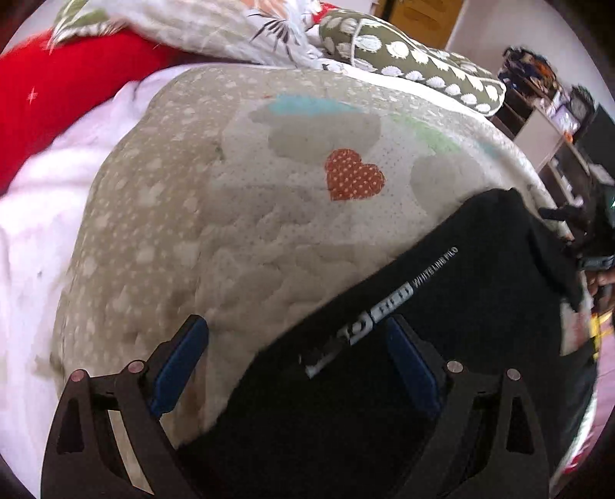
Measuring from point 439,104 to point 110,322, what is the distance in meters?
0.487

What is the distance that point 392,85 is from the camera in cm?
28.2

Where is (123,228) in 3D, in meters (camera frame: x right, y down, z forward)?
(-0.103, -0.014, 0.115)

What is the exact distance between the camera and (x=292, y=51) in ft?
0.759

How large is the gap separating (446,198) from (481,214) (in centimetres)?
3.5

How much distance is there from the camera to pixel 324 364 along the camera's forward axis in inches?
3.99

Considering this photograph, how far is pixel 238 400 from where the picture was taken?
92 millimetres

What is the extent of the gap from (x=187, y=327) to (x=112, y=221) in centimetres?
8.7

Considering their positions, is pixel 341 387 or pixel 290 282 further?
pixel 290 282

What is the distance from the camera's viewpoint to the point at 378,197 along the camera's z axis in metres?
0.152

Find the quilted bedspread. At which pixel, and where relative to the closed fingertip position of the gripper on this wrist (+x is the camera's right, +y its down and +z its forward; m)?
[231, 215], offset (-0.036, -0.055, -0.001)

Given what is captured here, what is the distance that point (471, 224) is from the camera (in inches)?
5.88

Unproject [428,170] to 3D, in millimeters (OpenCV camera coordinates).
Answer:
(114, -70, 174)

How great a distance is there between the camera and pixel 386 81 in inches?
11.13

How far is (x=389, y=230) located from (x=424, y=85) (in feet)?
1.190

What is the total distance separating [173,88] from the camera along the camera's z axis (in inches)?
7.81

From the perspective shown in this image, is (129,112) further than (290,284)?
Yes

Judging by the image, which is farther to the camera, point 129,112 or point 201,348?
point 129,112
